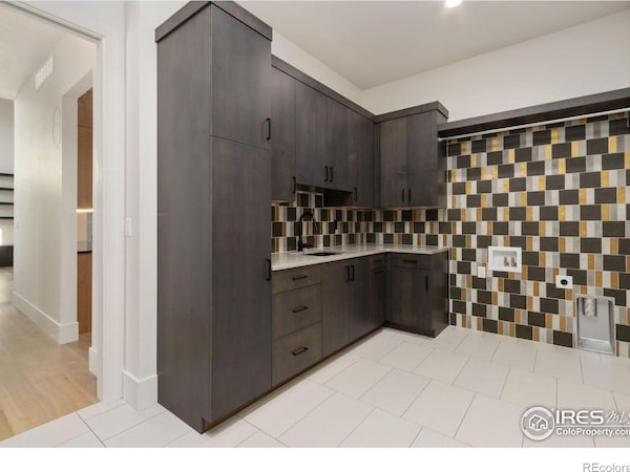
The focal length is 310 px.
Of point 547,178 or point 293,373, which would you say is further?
point 547,178

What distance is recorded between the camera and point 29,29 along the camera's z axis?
9.78ft

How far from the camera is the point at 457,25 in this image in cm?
282

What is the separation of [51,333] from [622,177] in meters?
5.46

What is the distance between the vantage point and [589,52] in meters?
2.75

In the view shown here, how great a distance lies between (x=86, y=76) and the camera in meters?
2.65

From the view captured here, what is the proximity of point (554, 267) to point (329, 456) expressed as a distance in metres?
2.72

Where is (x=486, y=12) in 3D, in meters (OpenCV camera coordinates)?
(1.44, -1.88, 2.63)

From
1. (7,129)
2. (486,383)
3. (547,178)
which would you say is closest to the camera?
(486,383)

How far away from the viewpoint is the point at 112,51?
197cm

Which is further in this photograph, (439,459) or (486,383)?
(486,383)

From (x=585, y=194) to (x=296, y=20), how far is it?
118 inches

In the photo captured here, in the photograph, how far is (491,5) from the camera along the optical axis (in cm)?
255

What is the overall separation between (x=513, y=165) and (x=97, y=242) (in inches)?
143

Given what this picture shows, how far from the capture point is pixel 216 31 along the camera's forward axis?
1670 millimetres

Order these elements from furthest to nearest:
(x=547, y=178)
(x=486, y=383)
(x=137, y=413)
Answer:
(x=547, y=178)
(x=486, y=383)
(x=137, y=413)

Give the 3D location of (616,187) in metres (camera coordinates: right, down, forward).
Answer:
(2.56, -0.41, 2.66)

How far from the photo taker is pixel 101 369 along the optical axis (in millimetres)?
1991

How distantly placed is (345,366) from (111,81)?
2.61 meters

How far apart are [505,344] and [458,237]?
3.73 feet

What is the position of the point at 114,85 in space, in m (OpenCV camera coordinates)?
(-1.27, -0.96, 1.99)

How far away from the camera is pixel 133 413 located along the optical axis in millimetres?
1873

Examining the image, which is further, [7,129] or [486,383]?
[7,129]
